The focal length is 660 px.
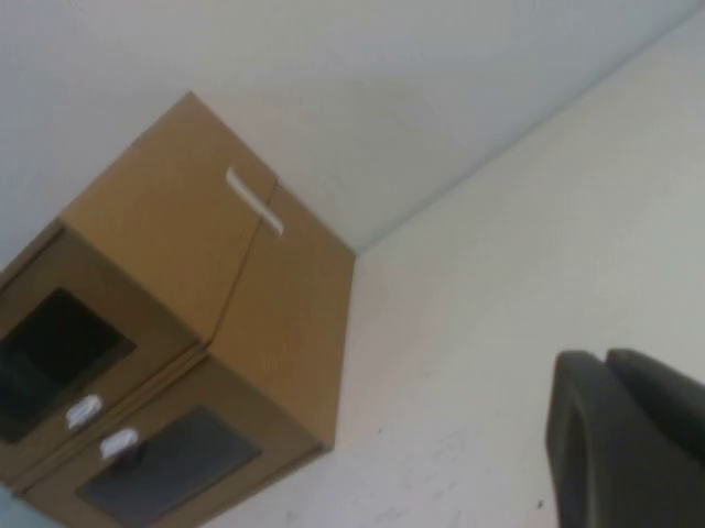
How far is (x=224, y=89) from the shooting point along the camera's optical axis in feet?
2.473

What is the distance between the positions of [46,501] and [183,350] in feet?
0.787

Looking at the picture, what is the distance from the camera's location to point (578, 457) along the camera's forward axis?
0.325 feet

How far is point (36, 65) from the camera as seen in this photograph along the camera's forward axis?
742 mm

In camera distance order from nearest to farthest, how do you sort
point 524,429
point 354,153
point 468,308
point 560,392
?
point 560,392
point 524,429
point 468,308
point 354,153

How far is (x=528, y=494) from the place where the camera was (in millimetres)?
383

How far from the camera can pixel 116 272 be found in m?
0.476

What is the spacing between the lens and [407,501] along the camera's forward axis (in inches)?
17.90

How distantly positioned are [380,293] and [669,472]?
0.660m

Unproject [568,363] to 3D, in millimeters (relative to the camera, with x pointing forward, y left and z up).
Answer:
(108, -36, -15)

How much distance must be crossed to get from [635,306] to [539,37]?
15.56 inches

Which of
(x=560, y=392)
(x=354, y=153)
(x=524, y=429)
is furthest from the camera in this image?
(x=354, y=153)

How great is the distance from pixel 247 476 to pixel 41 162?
0.472 metres

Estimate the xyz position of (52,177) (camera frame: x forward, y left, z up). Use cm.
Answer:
(81.6, 35.4, 11.4)

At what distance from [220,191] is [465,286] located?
0.260m

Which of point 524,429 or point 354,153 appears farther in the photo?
point 354,153

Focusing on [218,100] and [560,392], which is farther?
[218,100]

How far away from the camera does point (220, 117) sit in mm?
773

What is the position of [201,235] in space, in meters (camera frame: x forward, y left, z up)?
(0.587, 0.126, 0.031)

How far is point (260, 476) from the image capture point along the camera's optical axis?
583 mm

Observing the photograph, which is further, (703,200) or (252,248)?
(252,248)

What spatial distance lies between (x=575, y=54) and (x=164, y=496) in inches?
24.06

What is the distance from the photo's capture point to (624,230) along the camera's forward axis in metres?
0.496
